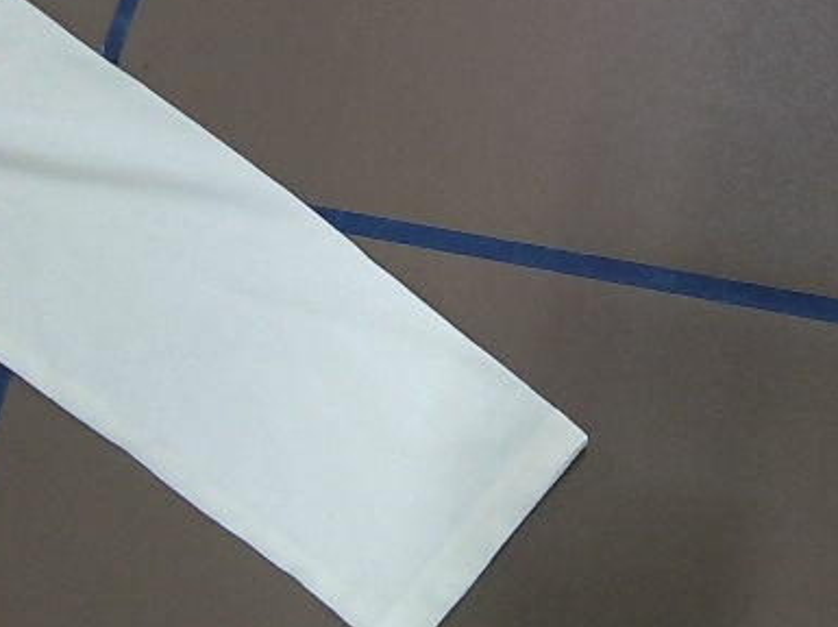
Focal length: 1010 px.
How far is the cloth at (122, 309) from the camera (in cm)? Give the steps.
Real size ~ 13.4 cm
Endpoints: (55, 398), (238, 155)
Size in the image = sqrt((238 - 55)**2 + (398 - 155)**2) = 304 px
Distance from the camera = focal length * real size / size in the image = 1010 * 13.4 / 304 = 44.5 cm
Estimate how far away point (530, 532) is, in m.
0.401
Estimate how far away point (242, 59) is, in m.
0.465
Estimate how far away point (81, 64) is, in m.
0.477
